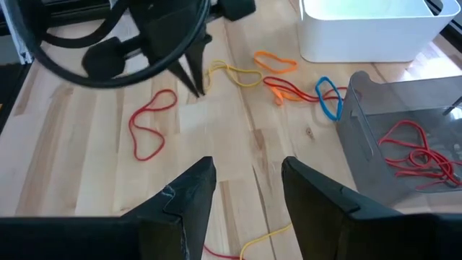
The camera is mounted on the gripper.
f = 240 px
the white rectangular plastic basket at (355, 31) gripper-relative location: right by 16.2 centimeters, up by 6.7 centimeters, forward by 25.2 centimeters
